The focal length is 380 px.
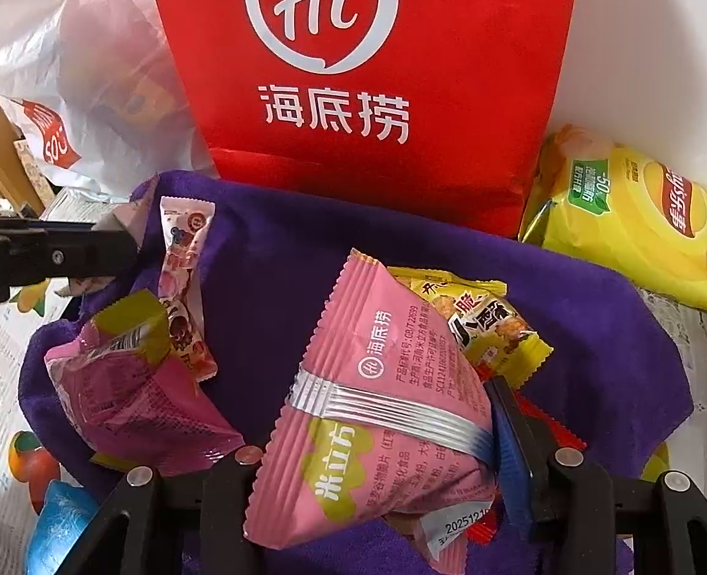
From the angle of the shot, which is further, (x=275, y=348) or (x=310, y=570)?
(x=275, y=348)

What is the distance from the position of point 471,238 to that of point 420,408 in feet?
0.440

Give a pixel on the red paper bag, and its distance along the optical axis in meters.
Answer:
(366, 30), 0.140 meters

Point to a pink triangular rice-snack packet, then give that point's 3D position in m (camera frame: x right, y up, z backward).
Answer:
(378, 405), at (0.005, -0.026, -0.080)

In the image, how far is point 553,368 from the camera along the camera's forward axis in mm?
170

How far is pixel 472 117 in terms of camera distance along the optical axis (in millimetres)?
153

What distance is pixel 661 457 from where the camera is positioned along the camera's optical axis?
13.5 cm

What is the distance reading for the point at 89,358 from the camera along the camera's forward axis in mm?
141

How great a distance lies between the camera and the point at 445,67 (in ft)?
0.457

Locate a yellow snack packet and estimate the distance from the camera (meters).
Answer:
(476, 325), 0.144 meters

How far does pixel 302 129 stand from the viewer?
0.205m

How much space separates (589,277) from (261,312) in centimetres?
18.6

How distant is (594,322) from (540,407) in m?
0.053

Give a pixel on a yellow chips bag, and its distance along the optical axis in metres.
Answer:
(636, 220), 0.178 metres

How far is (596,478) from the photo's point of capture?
5.9 centimetres

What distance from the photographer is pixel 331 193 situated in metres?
0.235

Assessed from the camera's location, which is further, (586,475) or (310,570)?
(310,570)

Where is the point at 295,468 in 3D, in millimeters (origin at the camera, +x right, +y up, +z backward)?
(-13, -36, -69)

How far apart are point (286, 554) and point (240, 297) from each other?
149mm

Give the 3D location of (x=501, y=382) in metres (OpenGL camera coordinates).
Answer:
(0.042, -0.027, -0.100)

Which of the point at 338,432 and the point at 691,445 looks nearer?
the point at 338,432
